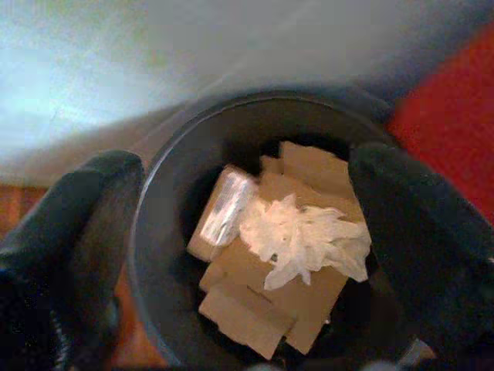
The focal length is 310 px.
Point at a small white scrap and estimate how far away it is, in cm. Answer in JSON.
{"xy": [302, 241], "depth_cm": 37.1}
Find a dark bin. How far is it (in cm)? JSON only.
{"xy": [186, 162], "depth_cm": 33.5}
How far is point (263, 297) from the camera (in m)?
0.355
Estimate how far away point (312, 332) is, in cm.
33.8
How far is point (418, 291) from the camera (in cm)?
7.0
